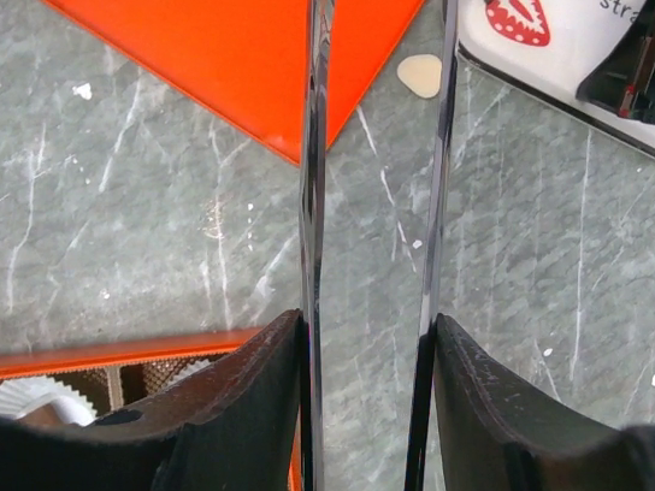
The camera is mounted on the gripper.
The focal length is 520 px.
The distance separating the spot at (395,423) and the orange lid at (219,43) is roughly 31.2 cm.
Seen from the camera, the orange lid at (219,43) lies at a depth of 38.8 cm.
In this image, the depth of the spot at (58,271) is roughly 38.4 cm.
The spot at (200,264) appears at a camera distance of 39.0 cm.
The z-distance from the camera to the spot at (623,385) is 41.2 cm.
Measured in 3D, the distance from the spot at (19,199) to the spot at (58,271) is 5.5 cm.
